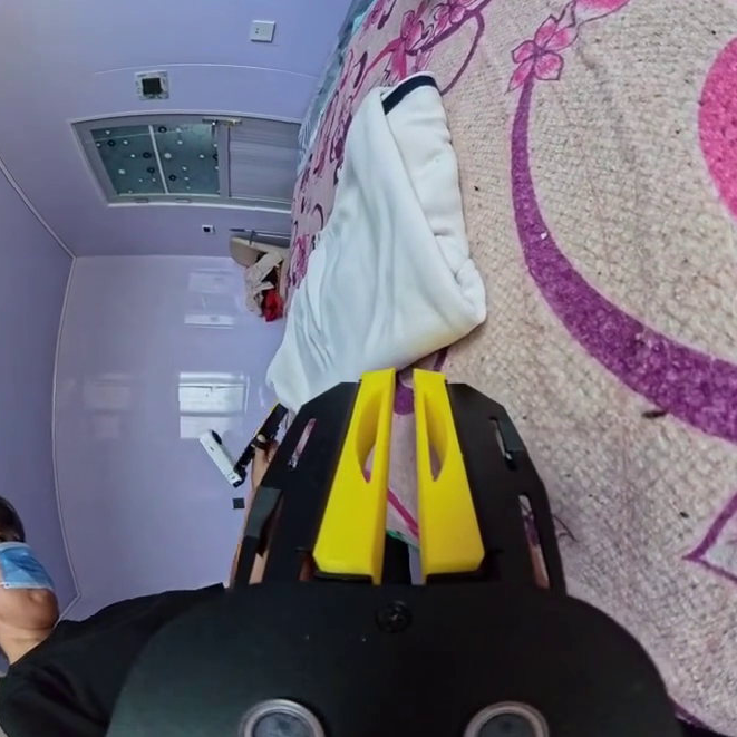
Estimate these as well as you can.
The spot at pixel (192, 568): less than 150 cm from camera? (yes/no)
No.
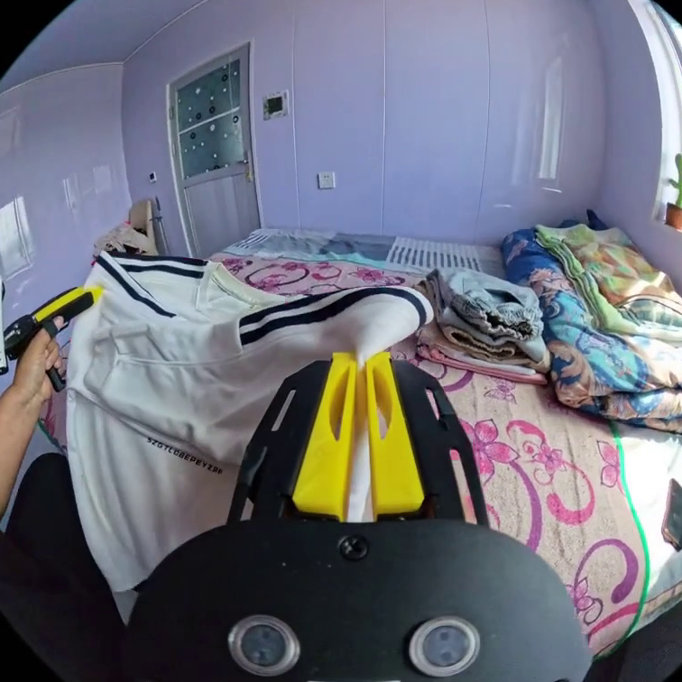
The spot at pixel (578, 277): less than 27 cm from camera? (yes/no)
No.
